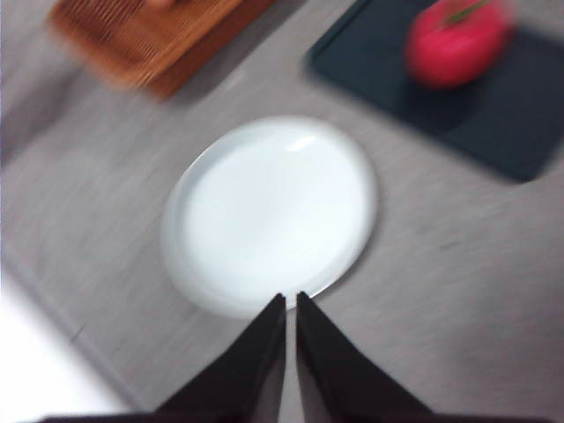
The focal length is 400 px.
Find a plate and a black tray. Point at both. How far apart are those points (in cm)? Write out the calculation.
Plate: pixel (270, 211), depth ≈ 37.1 cm
Black tray: pixel (504, 118), depth ≈ 37.0 cm
Difference across the image ≈ 23.3 cm
Depth difference = 37.1 - 37.0 = 0.1 cm
Distance = √(difference across the image² + depth difference²) = √(23.3² + 0.1²) = 23.3 cm
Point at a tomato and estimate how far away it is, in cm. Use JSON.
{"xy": [456, 37], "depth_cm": 34.3}
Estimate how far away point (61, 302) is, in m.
0.371
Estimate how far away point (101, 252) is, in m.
0.387
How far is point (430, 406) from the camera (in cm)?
28.8
